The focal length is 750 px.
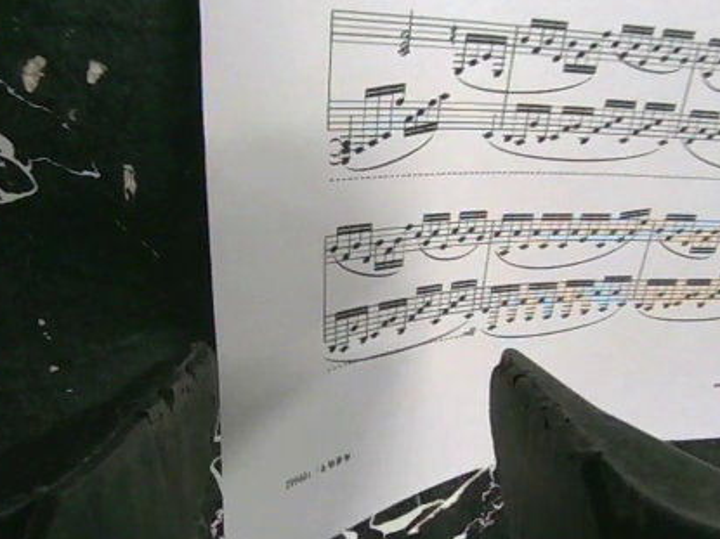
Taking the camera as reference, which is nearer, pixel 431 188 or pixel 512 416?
pixel 512 416

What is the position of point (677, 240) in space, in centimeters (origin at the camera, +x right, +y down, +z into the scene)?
(8.7, -0.8, 20.4)

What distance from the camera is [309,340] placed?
0.620ft

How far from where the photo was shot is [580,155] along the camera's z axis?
0.613 feet

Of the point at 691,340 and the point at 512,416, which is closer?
the point at 512,416

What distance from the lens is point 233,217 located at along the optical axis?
0.171 metres

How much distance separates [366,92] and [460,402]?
91mm

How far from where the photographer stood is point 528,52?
172 millimetres

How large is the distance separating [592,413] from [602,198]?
10.1 cm

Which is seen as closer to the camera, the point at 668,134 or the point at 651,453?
the point at 651,453

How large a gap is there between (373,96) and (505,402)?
0.247ft

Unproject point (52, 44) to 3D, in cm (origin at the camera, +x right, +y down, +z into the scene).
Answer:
(-6.1, -4.5, 14.8)

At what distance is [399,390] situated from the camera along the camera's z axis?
202 millimetres

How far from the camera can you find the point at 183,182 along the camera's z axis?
166 mm

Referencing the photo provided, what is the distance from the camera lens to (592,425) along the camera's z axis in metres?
0.100

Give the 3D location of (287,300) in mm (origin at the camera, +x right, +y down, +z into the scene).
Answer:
(-18, 8, 183)

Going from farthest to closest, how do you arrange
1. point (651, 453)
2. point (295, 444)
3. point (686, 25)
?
1. point (295, 444)
2. point (686, 25)
3. point (651, 453)

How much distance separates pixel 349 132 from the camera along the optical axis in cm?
17.0

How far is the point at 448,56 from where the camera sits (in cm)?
16.8

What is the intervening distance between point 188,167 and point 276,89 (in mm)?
26

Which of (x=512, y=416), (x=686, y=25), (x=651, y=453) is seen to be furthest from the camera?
(x=686, y=25)

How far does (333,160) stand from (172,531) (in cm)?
8.9
